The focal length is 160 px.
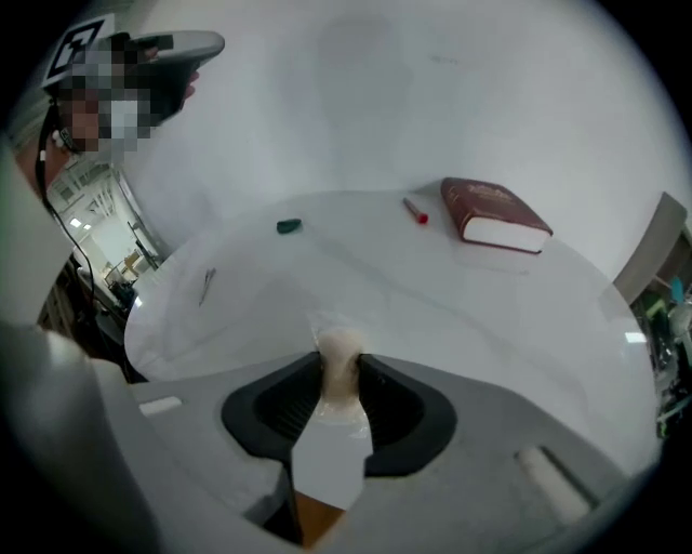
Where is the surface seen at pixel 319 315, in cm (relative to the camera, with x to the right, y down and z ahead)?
(-2.7, 4.6, 17.7)

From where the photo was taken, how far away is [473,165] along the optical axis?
0.28 meters

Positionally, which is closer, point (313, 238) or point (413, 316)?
point (413, 316)

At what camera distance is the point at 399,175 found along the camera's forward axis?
369 mm

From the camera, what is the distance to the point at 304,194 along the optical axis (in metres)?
0.50

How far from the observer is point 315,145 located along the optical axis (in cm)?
37.6

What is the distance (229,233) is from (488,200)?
610 millimetres

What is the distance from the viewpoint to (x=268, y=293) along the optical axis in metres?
0.21

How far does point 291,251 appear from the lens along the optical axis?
0.898 feet

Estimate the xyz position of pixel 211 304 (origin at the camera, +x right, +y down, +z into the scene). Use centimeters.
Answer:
(-20.9, 4.8, 21.6)

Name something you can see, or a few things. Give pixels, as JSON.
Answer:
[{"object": "beige soft puff", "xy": [340, 350]}]

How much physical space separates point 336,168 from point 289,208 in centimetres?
17.4

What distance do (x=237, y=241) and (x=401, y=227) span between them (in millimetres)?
367

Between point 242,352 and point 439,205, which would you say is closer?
point 242,352

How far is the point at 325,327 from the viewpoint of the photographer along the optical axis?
6.53 inches

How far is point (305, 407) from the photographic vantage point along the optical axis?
0.08 meters

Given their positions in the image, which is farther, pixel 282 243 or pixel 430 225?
pixel 282 243

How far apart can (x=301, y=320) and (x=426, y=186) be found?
42.0 cm
